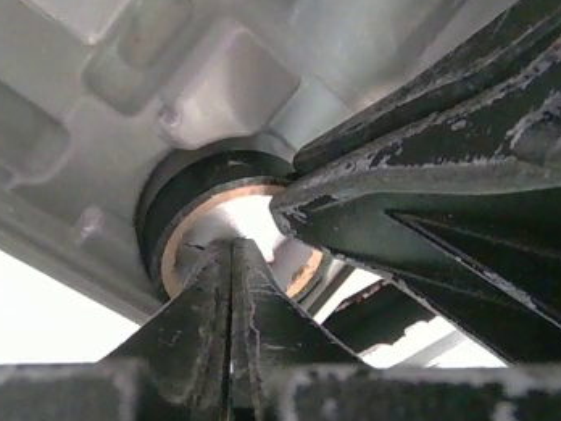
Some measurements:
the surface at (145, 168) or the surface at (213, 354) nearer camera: the surface at (213, 354)
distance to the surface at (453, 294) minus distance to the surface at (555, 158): 5.5 cm
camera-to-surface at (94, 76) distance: 12.9 cm
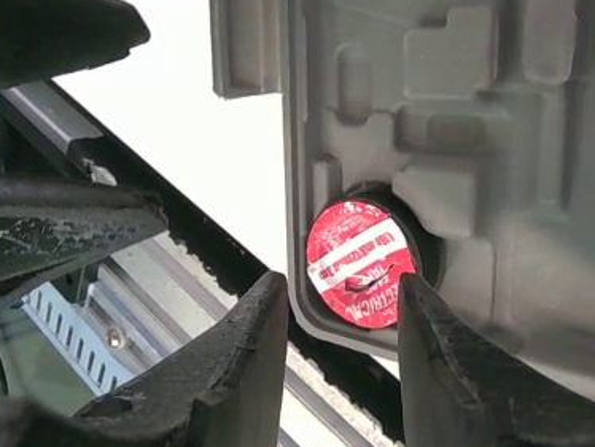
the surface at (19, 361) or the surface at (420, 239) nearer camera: the surface at (420, 239)
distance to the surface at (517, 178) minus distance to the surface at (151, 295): -13.7 cm
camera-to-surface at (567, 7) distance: 14.8 cm
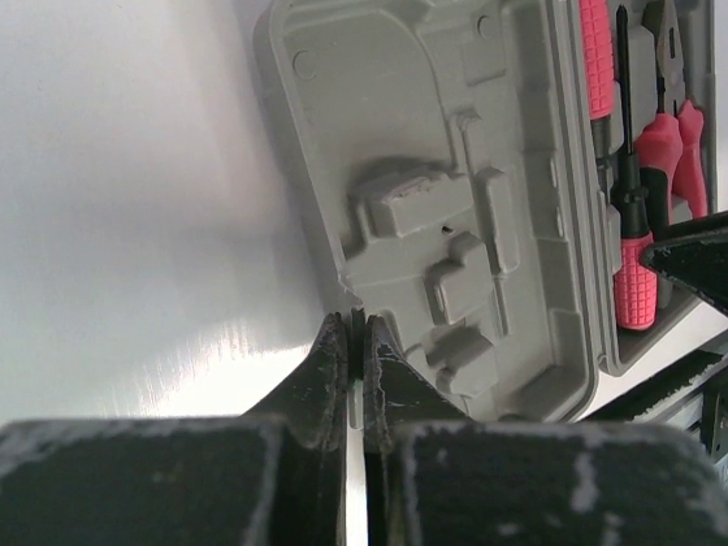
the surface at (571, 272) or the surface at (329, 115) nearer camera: the surface at (329, 115)
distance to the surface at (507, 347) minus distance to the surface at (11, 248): 10.9 cm
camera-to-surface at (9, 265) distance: 12.4 cm
